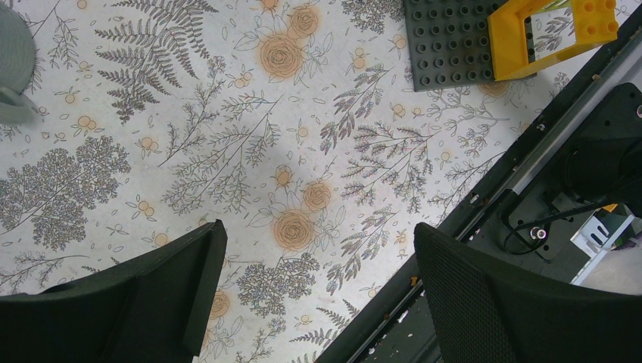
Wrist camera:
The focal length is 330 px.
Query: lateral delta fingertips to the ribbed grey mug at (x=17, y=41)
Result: It's 0.277 m left.
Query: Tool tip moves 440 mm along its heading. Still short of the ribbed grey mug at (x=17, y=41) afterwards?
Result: Nope.
